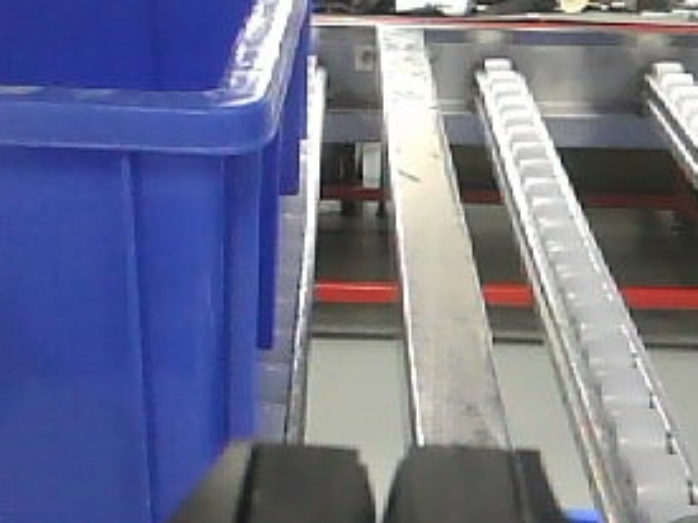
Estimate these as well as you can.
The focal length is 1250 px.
depth from camera for point column 326, row 481 -> 111 mm
How far is the blue box at column 82, row 293 from where the picture was taken? -> 413 mm
What is the Euclidean distance between the blue box at column 82, row 293 and point column 196, row 166? -> 62 mm
How far back from the lens is point column 252, row 59? -> 412 mm
Is point column 648, row 458 in excess of 400 mm from the lens? -> yep
Need depth of point column 92, row 278 from the camera. -> 410 mm
